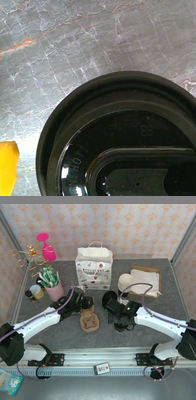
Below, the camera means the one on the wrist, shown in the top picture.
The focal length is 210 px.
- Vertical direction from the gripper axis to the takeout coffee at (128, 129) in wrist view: up
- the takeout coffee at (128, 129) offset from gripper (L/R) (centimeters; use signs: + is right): 0.1
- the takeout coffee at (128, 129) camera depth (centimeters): 8.4
